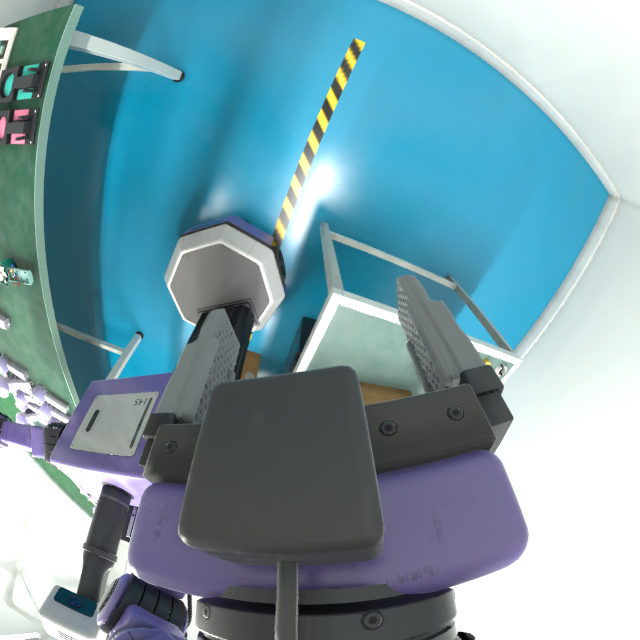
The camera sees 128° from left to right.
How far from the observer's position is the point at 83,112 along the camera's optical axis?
29.64 inches

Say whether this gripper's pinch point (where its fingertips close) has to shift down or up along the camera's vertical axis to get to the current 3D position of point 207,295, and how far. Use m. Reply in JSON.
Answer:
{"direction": "up", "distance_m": 0.094}

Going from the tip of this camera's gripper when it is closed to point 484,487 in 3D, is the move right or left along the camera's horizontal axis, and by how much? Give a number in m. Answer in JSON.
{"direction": "right", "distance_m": 0.038}

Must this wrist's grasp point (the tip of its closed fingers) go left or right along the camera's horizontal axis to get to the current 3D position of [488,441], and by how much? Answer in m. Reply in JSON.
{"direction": "right", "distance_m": 0.044}

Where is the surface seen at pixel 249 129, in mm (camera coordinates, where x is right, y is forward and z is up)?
(-280, 940, 757)

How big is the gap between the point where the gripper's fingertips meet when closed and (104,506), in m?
0.520

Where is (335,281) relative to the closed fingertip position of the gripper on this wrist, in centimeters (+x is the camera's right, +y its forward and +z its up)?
(4.3, 55.2, 9.2)

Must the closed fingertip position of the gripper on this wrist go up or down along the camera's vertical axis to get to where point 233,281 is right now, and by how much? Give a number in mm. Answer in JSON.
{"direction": "up", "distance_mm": 143}

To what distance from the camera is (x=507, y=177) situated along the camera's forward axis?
1047 millimetres

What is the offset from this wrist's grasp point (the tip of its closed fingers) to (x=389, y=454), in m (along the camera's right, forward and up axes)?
(0.020, -0.099, -0.035)

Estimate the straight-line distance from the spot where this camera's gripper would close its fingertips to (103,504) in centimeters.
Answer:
52.2

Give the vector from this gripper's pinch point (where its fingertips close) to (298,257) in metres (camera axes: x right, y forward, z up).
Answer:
(-0.094, 1.117, 0.280)

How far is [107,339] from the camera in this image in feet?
4.914

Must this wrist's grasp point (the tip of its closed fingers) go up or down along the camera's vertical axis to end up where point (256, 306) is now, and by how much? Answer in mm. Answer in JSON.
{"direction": "up", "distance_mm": 50}

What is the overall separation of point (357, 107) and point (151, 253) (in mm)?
1142

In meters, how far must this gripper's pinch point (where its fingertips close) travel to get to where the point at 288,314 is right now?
1.300

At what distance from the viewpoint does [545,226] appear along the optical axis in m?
1.177

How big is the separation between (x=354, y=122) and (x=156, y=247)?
3.456 feet

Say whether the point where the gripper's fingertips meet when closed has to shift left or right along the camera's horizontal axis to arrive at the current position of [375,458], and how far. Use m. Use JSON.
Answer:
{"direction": "right", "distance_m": 0.017}

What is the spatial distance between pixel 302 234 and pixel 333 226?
14.0 cm
